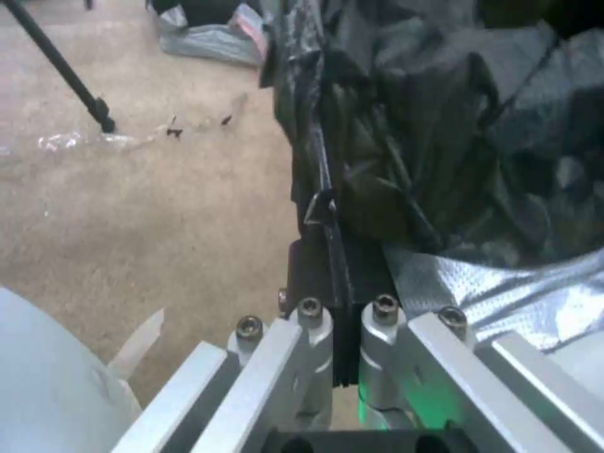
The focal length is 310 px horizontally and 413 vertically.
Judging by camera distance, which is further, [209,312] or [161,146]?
[161,146]

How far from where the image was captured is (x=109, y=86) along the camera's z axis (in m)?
0.870

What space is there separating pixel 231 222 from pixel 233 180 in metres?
0.102

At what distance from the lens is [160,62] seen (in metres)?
0.969

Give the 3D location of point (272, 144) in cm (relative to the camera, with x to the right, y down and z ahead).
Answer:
(-8.4, -16.6, 81.8)

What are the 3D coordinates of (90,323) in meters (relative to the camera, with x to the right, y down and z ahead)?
(-0.348, 0.119, 0.495)

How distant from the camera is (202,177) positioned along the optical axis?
0.709 meters

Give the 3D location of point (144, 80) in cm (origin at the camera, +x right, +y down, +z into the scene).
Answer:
(-47.6, -32.9, 90.5)

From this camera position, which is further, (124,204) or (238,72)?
(238,72)

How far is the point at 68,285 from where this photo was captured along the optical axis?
52.8 centimetres

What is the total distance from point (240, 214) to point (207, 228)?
73mm

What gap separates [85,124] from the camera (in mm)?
776

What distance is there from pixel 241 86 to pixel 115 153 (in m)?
0.396

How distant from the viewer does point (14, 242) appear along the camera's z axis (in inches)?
22.58

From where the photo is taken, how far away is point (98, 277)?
54.1 centimetres

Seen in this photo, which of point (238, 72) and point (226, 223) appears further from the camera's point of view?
point (238, 72)

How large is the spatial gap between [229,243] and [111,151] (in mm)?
363

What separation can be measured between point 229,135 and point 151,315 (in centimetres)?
42.3

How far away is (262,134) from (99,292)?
0.478m

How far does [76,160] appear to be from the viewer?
27.54 inches

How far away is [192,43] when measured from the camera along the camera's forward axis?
1013 mm
